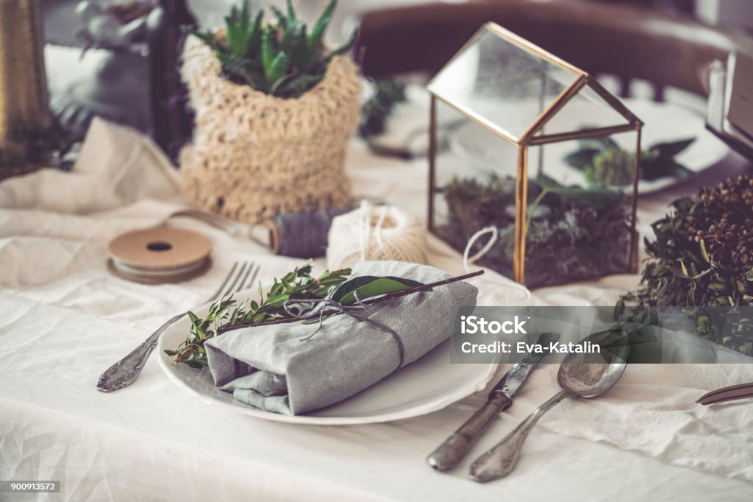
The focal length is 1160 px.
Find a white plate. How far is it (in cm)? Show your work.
Location: (362, 407)
Edges: (159, 365), (482, 389)
Size in pixels = √((482 - 159)² + (389 - 365)²) = 324 px
Real size ≈ 22.3 cm
Depth = focal length · real size / size in pixels = 1160 · 22.3 / 324 = 79.8 cm
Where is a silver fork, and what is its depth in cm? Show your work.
Location: (143, 350)
Edges: (98, 389), (253, 264)
Size in pixels = √((253 - 98)² + (389 - 264)²) = 199 px
Real size ≈ 14.6 cm
Depth = focal length · real size / size in pixels = 1160 · 14.6 / 199 = 85.1 cm
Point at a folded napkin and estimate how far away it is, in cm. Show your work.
Location: (337, 345)
Edges: (217, 386), (474, 295)
Size in pixels = √((474 - 217)² + (386 - 295)²) = 273 px
Real size ≈ 18.6 cm
Depth = focal length · real size / size in pixels = 1160 · 18.6 / 273 = 79.0 cm
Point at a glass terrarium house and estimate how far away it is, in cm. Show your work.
Location: (532, 163)
Edges: (465, 45), (598, 276)
Size in pixels = √((598 - 465)² + (276 - 45)²) = 267 px
Real size ≈ 22.7 cm
Depth = focal length · real size / size in pixels = 1160 · 22.7 / 267 = 98.6 cm
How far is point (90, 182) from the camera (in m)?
1.105
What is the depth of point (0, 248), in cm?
98.1
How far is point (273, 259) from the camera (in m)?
1.024
